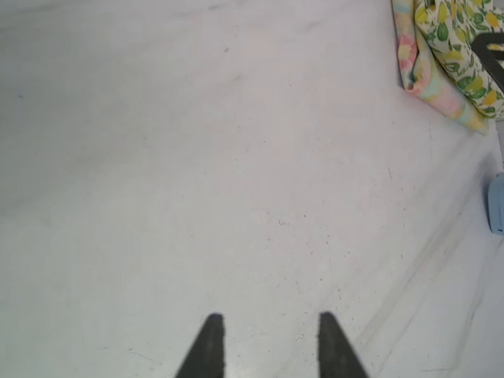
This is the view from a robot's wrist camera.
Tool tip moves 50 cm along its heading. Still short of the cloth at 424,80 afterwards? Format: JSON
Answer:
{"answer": false}
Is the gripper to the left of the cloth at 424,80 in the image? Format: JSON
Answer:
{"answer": true}
